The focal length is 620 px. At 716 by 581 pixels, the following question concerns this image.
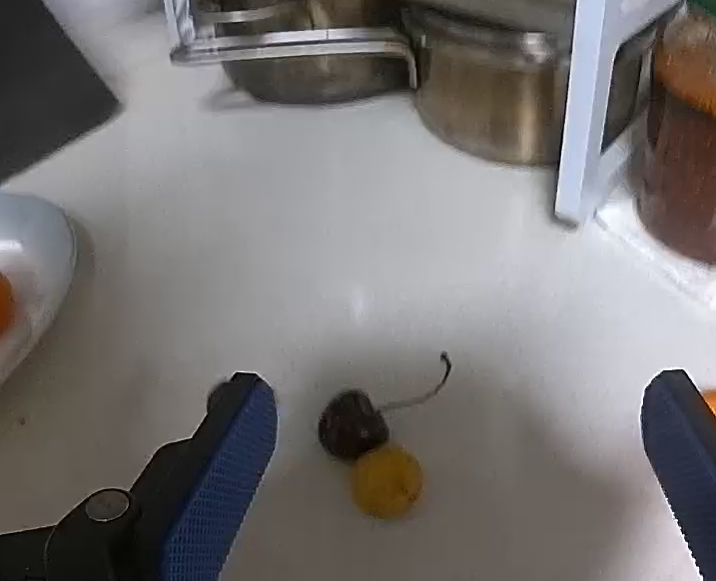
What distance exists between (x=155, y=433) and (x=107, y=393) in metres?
0.038

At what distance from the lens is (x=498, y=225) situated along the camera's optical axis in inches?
13.52

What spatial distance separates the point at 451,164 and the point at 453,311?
0.127 m

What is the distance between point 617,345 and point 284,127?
0.286 m

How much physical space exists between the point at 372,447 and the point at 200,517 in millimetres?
159

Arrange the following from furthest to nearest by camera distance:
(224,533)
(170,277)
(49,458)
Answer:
(170,277)
(49,458)
(224,533)

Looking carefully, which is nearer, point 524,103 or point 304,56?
point 524,103

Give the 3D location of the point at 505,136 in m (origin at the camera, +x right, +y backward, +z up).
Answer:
(0.091, -0.365, 0.095)

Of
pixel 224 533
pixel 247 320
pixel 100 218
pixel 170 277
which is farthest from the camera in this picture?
pixel 100 218

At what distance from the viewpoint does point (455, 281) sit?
1.040 feet

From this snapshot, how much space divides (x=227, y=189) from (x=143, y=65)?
0.251m

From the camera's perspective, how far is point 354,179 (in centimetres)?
38.8

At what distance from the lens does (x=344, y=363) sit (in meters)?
0.288

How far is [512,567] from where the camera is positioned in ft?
0.687

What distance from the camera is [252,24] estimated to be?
0.410m

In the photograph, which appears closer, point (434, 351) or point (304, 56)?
point (434, 351)

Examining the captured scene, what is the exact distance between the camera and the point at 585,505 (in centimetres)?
22.2

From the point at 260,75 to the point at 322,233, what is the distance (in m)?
0.169

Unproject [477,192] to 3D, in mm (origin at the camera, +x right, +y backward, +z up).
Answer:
(73, -367, 60)

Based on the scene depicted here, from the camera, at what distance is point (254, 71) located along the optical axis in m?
0.446

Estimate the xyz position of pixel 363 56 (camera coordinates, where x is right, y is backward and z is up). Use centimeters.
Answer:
(0.1, -42.1, 16.7)

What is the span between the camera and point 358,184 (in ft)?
1.259

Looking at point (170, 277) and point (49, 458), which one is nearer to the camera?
point (49, 458)
